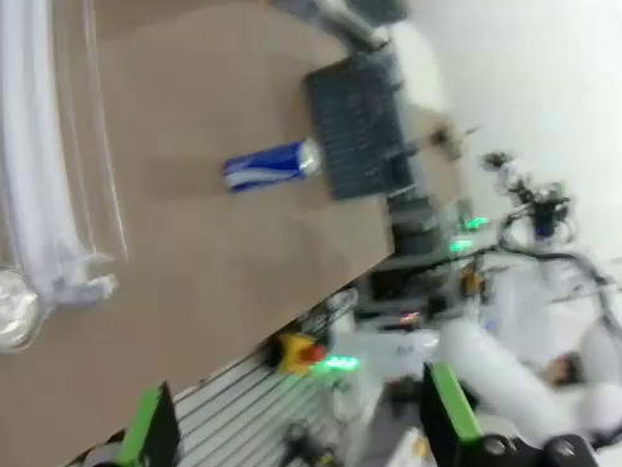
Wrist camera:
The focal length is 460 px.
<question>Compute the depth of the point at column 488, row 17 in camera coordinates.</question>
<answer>398cm.</answer>
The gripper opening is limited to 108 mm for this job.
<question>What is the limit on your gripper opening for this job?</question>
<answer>108 mm</answer>
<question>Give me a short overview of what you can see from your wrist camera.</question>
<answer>A brown tabletop fills much of the view, with a blue and silver can near a dark, keypad-like object and some clear and white plastic-looking items at the left edge. Beyond the table are blurry equipment, cables, green lights and what looks like a white robot arm. My two gripper fingers, with green strips, show at the bottom.</answer>
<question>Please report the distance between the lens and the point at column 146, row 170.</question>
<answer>51cm.</answer>
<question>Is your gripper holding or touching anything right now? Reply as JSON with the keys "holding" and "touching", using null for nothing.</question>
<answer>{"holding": null, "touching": null}</answer>
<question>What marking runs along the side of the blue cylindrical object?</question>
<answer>A white curved stripe</answer>
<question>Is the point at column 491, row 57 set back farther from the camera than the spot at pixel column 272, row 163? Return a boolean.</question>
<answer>True</answer>
